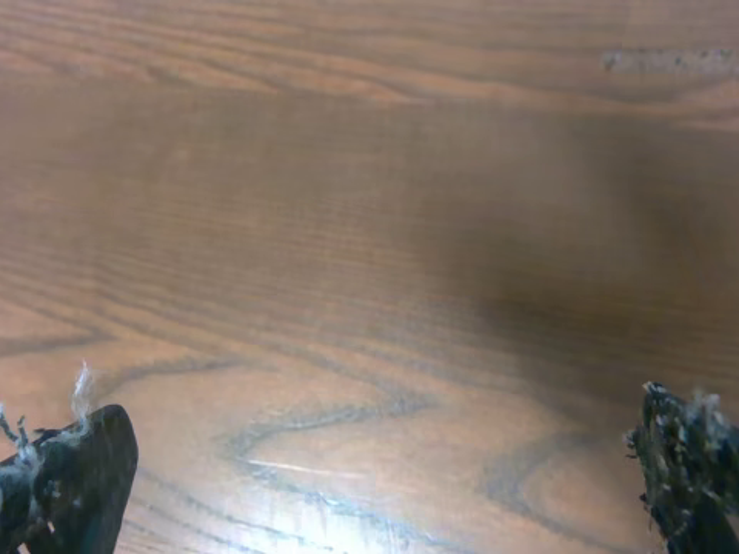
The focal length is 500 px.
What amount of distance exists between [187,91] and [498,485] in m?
0.314

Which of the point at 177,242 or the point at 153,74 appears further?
the point at 153,74

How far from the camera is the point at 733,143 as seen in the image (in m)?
0.277

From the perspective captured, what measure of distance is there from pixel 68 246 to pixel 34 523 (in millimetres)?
297

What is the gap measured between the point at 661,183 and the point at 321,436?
23.3cm

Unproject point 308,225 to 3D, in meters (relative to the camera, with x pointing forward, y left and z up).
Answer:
(0.300, 0.036, 0.031)

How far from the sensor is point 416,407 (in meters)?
0.261

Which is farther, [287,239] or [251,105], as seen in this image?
[251,105]

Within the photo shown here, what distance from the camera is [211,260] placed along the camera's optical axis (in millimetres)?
303

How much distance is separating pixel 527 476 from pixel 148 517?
0.198m

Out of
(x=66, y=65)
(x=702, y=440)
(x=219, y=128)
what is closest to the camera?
(x=702, y=440)

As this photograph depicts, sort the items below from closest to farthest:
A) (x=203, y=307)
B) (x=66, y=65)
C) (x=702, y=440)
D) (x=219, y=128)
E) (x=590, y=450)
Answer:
(x=702, y=440) < (x=590, y=450) < (x=203, y=307) < (x=219, y=128) < (x=66, y=65)

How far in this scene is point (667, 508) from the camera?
86mm

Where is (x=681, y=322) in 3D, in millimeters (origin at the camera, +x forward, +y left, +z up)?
(254, -160, -23)

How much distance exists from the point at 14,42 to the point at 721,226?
0.500 meters

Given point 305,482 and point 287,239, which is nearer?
point 305,482

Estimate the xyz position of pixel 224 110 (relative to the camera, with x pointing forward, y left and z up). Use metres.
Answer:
(0.334, 0.098, 0.112)

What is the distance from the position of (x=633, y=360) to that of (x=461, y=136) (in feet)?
0.521

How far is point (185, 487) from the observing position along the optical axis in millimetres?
266

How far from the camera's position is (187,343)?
290 mm

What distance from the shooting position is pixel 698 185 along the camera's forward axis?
0.273 m

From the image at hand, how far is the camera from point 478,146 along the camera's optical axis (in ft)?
0.983

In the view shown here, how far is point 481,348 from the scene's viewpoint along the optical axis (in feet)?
0.869
